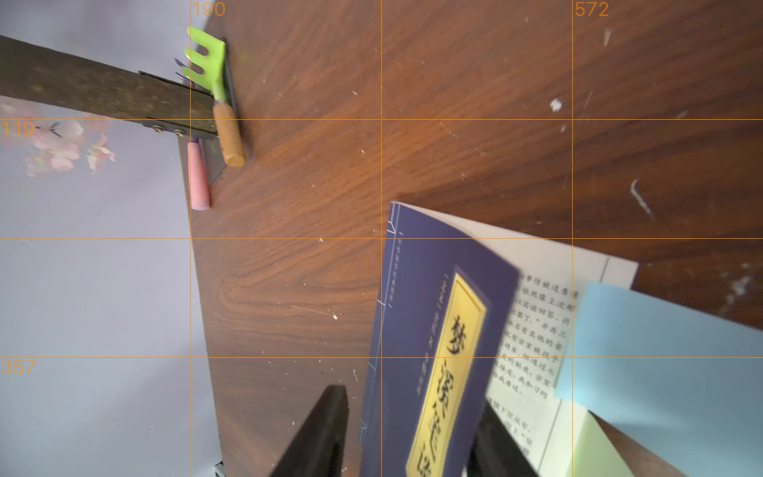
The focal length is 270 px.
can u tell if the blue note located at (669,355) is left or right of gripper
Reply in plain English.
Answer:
Confirmed: right.
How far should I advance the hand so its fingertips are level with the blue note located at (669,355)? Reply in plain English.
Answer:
1.0 centimetres from the fingertips.
